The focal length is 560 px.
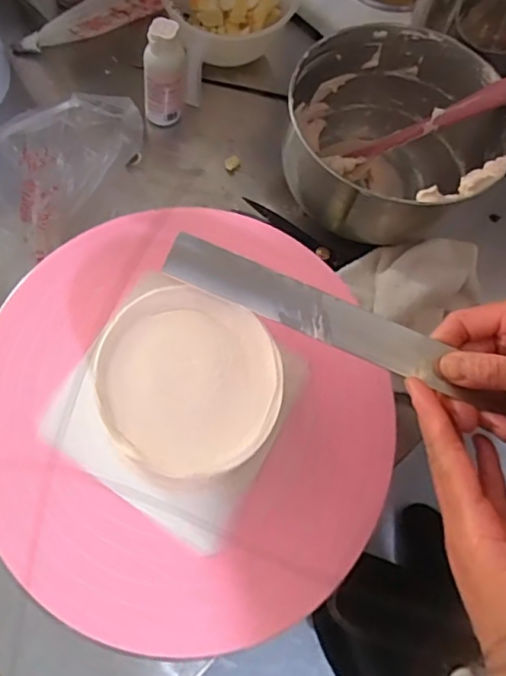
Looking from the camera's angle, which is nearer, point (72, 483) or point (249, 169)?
point (72, 483)

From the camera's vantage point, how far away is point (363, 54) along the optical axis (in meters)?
0.541

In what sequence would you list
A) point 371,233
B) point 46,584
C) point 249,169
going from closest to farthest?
point 46,584
point 371,233
point 249,169

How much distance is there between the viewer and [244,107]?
62.9 centimetres

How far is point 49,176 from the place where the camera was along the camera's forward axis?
1.640ft

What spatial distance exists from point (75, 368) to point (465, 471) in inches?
9.83

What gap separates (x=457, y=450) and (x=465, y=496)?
2.3 centimetres

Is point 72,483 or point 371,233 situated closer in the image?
point 72,483

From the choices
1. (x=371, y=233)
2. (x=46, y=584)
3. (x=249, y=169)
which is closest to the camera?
(x=46, y=584)

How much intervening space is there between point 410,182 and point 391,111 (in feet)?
0.269

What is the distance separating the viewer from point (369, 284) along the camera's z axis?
0.563 meters

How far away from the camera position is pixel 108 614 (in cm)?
37.0

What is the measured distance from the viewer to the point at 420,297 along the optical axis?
1.734 feet

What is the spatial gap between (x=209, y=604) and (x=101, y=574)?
68 mm

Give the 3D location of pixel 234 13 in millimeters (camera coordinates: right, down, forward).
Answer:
(-24, -385, 598)

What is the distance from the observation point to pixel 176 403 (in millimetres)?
332

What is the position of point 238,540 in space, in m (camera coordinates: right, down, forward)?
(-0.014, 0.119, 0.390)

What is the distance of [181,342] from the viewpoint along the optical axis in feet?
1.122

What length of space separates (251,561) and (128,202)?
0.341m

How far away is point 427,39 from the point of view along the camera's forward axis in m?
0.518

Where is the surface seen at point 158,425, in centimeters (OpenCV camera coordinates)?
(-5.7, 4.3, 32.7)

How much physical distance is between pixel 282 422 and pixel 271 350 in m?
0.078
